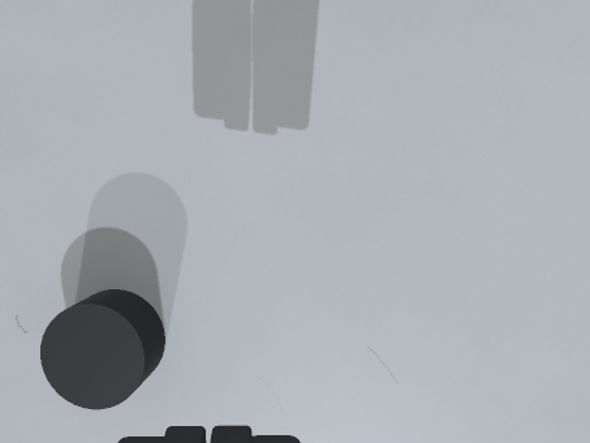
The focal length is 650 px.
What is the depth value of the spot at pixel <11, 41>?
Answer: ~17.8 centimeters
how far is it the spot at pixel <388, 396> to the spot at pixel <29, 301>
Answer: ~10.6 centimeters
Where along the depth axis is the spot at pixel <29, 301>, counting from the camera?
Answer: ~18.6 centimeters
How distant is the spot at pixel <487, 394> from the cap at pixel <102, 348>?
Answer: ~10.3 centimeters
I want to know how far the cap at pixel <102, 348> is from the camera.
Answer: ~16.5 centimeters
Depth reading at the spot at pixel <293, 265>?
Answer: ~17.7 centimeters
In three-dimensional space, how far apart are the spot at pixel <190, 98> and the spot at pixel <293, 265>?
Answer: ~5.3 centimeters
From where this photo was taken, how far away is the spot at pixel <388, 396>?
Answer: ~17.8 centimeters
